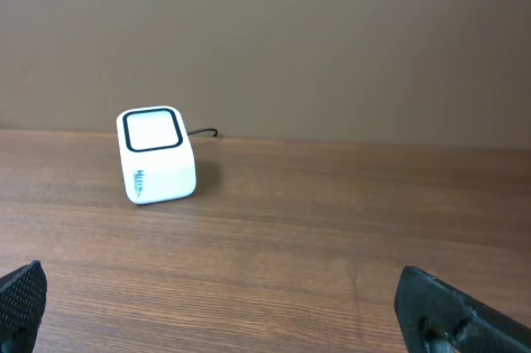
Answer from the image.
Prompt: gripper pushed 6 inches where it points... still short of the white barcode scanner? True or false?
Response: true

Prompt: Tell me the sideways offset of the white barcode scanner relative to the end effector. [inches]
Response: left by 3.3 inches

